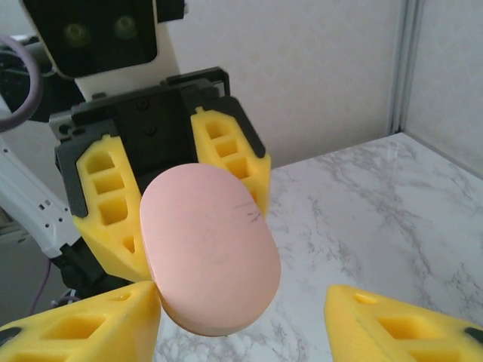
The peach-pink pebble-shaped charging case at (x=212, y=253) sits 1.7cm from the gripper's fingertips.
